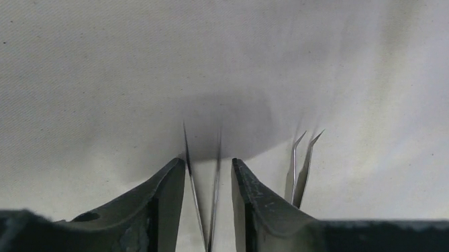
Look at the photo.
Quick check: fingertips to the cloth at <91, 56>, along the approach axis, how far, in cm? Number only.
0.9

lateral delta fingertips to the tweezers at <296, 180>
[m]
right by 0.055

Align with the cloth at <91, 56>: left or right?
left

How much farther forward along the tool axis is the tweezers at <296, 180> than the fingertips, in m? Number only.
0.008

